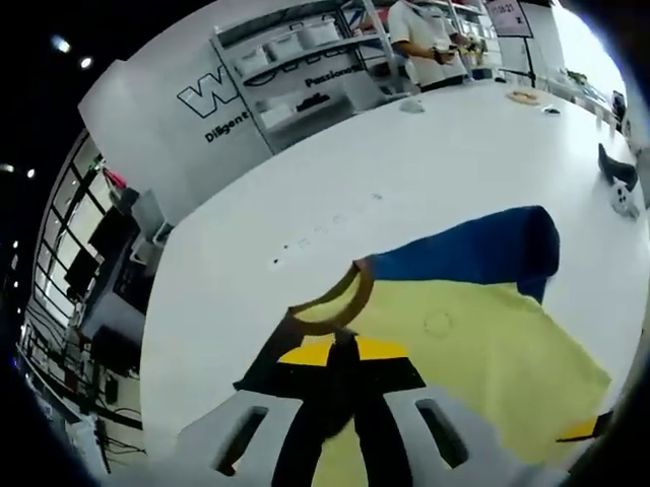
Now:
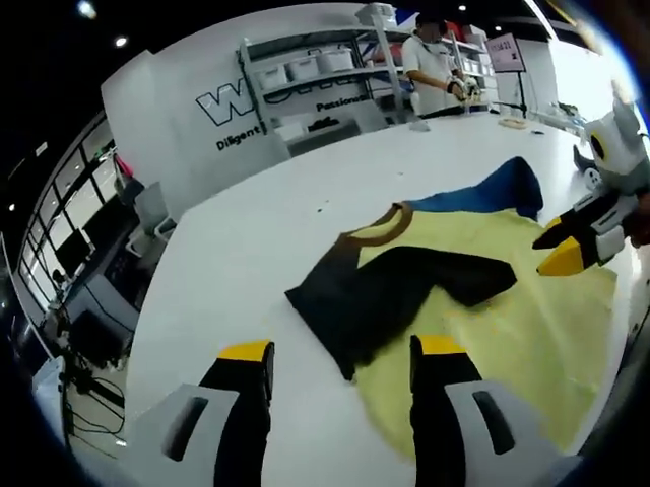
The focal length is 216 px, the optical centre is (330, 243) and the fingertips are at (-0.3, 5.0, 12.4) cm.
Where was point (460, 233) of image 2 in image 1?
[430, 323]
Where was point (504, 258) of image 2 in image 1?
[473, 371]
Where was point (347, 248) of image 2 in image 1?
[292, 332]
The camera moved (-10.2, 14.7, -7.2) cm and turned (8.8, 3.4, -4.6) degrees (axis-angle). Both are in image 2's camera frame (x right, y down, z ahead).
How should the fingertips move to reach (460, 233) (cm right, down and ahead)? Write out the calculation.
Match in image 1: (430, 323)
Lens distortion: too large to triangulate
Depth by eye ≈ 27.4 cm
Right of the camera ≈ 19.1 cm
Down from the camera ≈ -1.4 cm
From the fingertips = (right, down, depth) − fingertips = (19.1, -1.4, 27.4) − (-0.3, 5.0, 12.4) = (19.4, -6.4, 15.0) cm
Is that point where the fingertips would close? no
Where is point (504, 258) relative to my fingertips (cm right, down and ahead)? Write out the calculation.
Match in image 1: (473, 371)
Lens distortion: too large to triangulate
Depth by eye ≈ 21.5 cm
Right of the camera ≈ 22.9 cm
Down from the camera ≈ 2.0 cm
From the fingertips = (right, down, depth) − fingertips = (22.9, 2.0, 21.5) − (-0.3, 5.0, 12.4) = (23.2, -3.0, 9.1) cm
Is that point where the fingertips would close? no
